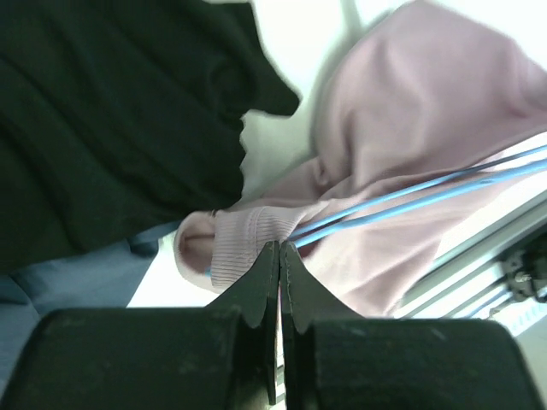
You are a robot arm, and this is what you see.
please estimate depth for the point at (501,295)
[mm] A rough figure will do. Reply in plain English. It's about 395 millimeters away.
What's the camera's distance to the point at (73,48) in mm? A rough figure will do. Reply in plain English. Somewhere near 171 millimeters.
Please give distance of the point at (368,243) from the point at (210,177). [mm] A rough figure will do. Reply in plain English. I'd say 126 millimeters.
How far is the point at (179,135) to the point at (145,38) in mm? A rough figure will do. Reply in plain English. 65 millimeters
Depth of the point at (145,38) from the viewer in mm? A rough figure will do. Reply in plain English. Roughly 206 millimeters from the viewpoint.
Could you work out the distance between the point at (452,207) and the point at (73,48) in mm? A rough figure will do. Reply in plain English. Best guess: 253 millimeters.
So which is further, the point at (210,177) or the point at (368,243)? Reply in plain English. The more distant is the point at (368,243).
